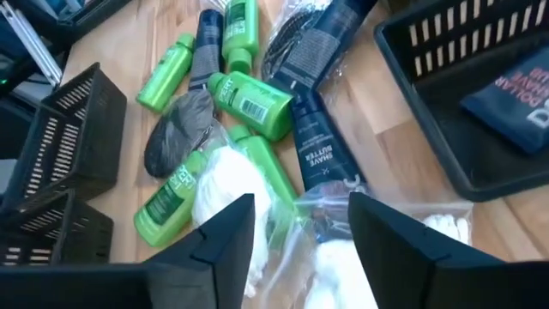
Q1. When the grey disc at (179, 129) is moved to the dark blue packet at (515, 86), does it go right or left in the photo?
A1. right

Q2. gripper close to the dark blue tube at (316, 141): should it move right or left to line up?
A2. right

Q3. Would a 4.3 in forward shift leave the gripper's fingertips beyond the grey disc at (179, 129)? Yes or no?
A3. No.

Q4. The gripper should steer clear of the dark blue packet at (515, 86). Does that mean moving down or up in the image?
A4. down

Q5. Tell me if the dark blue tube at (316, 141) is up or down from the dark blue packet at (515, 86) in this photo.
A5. down

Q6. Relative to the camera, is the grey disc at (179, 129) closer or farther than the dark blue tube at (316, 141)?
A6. farther

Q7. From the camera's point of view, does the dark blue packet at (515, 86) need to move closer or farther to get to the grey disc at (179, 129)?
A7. farther

